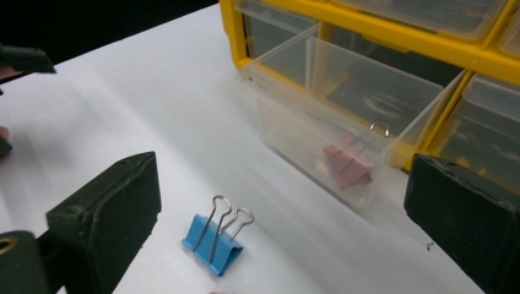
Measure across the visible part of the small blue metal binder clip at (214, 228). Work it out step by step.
Real span ≈ 4.3 cm
Edge pixels: (196, 214), (240, 249)
Span in pixels = √((240 − 196)² + (249 − 214)²) = 56 px
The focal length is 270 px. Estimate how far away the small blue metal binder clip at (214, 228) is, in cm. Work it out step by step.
Distance from the camera = focal length × real span / span in pixels = 270 × 4.3 / 56 = 20.7 cm
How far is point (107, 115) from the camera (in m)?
0.33
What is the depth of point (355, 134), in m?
0.14
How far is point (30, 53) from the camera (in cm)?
24.6
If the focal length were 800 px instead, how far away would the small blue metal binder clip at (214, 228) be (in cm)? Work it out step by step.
Distance from the camera = focal length × real span / span in pixels = 800 × 4.3 / 56 = 61.4 cm
